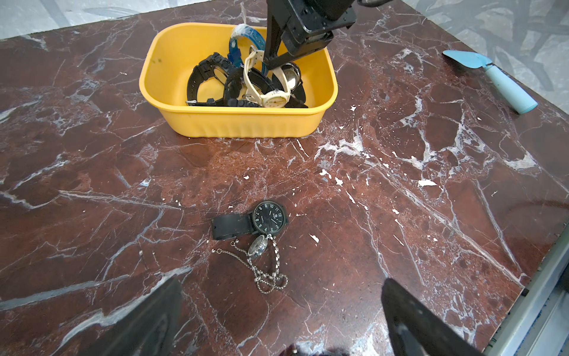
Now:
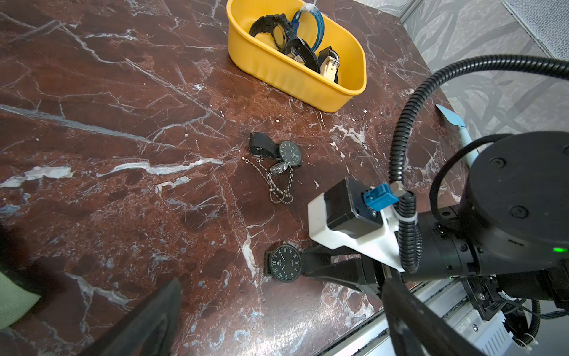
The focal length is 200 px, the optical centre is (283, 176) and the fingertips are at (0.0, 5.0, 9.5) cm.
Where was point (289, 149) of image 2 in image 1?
[267, 210]
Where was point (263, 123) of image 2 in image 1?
[230, 189]
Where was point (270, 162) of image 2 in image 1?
[249, 238]
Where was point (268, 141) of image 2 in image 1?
[235, 220]
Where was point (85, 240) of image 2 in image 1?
out of view
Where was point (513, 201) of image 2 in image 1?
out of view
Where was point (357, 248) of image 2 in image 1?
out of view
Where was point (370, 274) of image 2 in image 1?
out of view
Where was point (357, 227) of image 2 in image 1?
out of view
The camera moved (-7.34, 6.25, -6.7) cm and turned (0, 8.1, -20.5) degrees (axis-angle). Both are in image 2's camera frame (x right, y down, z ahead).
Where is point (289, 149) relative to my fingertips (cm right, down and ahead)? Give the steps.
Match in image 1: (267, 210)
Lens distortion: small
With the camera's turn undone = (267, 210) rotated by (0, -8.1, 20.5) degrees = (227, 198)
Disparity in x = 227 - 289 = -62 px
Pixels from centre = 227 - 283 = -56 px
Depth = (focal length * move right - pixels from centre * move ahead) / disparity = (200 * (-7.34) - (-56) * (-6.7)) / (-62) = (-1468 - 375.2) / (-62) = -1843.2 / (-62) = 29.7 cm
Right of the camera ≈ 1.0 cm
Down from the camera ≈ -3.9 cm
Offset = (right, down, depth) - fingertips = (1.0, -3.9, 29.7) - (0.0, 5.0, 9.5) = (1.0, -8.9, 20.2) cm
Between the fingers? no
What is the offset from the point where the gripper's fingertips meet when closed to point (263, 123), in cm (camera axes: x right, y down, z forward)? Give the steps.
Match in image 1: (230, 189)
Lens distortion: small
With the camera's turn undone = (230, 189) rotated by (0, -8.1, 20.5) degrees = (198, 164)
Disparity in x = 198 - 263 = -65 px
Pixels from centre = 198 - 283 = -85 px
Depth = (focal length * move right - pixels from centre * move ahead) / disparity = (200 * (-7.34) - (-85) * (-6.7)) / (-65) = (-1468 - 569.5) / (-65) = -2037.5 / (-65) = 31.3 cm
Right of the camera ≈ -3.1 cm
Down from the camera ≈ -7.9 cm
Offset = (right, down, depth) - fingertips = (-3.1, -7.9, 31.3) - (0.0, 5.0, 9.5) = (-3.1, -12.9, 21.8) cm
Between the fingers? no
